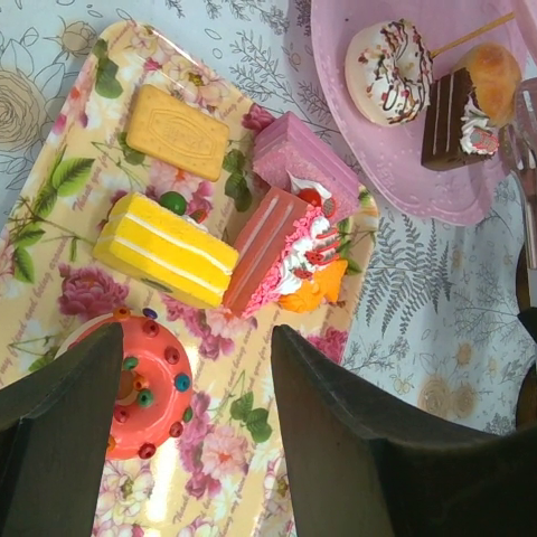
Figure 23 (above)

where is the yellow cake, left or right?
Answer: left
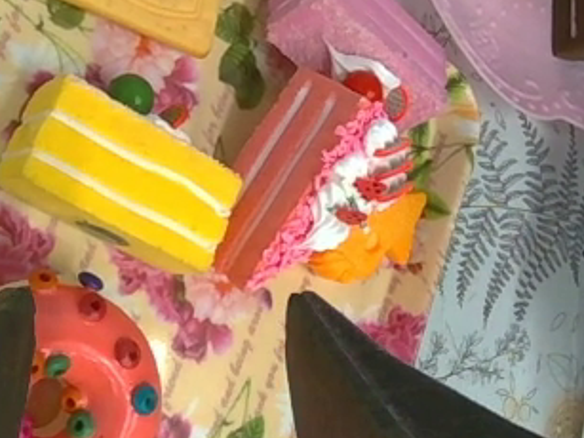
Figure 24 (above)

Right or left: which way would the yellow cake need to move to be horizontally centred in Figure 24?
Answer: right
